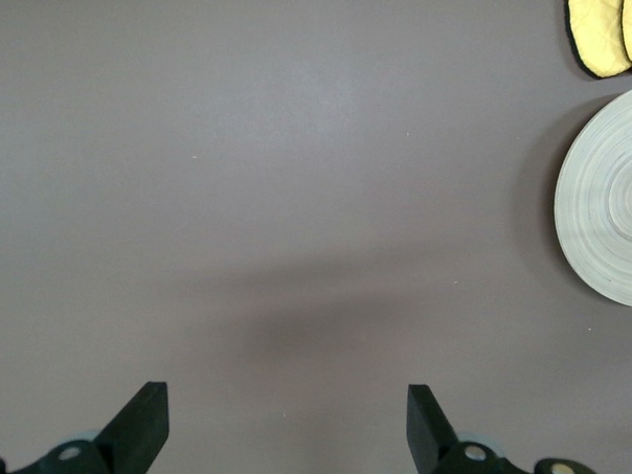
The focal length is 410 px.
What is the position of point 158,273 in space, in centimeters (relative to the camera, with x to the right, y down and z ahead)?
(-21.6, 5.0, 55.3)

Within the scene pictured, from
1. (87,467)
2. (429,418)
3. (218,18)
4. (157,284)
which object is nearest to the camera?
(87,467)

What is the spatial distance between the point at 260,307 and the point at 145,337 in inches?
6.62

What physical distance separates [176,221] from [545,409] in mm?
599

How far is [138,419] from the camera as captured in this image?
4.93 inches

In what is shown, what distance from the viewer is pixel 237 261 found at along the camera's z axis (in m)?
0.551

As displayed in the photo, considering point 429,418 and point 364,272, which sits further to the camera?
point 364,272

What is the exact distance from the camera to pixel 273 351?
57.4 cm

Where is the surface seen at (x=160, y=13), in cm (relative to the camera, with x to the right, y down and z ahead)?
(-19.4, -27.9, 50.2)

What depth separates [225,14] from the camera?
1.652 ft

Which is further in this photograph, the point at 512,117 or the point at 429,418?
the point at 512,117

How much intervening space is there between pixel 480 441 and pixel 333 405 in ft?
0.756

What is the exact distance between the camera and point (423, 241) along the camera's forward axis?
0.552 m

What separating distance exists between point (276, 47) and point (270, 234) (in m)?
0.239

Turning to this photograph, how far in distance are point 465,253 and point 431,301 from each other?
0.266ft

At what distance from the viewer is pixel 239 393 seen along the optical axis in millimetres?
584

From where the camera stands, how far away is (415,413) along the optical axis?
136 millimetres

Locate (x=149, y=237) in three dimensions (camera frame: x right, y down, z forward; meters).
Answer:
(-0.225, 0.000, 0.545)

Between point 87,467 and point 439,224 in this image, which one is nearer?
point 87,467

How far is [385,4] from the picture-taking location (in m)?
0.505

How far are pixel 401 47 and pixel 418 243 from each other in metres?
0.254

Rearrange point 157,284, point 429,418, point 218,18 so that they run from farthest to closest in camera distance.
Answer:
point 157,284, point 218,18, point 429,418

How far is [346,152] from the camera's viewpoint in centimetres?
53.1
